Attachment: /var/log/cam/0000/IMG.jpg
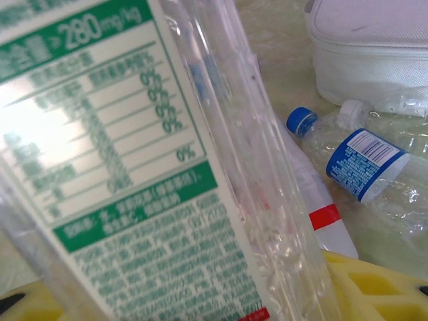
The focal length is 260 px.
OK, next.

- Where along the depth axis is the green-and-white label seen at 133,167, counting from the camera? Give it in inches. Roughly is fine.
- 2 inches
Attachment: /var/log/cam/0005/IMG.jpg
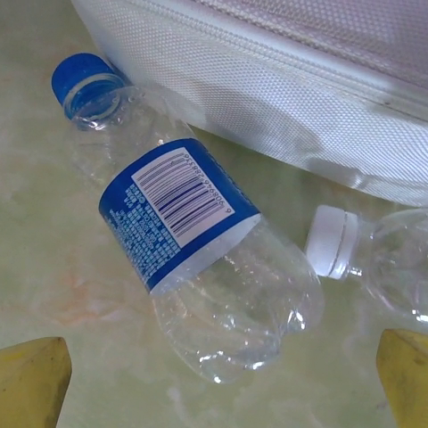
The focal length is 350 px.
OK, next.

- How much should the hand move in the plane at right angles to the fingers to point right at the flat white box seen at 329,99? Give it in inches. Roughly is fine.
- Right by 1 inch, up by 2 inches
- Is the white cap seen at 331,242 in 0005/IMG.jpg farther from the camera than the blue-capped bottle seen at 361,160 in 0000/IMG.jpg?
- No
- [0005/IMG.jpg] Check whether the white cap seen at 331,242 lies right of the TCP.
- Yes
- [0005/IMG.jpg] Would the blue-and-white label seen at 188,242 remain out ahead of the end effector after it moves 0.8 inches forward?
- Yes
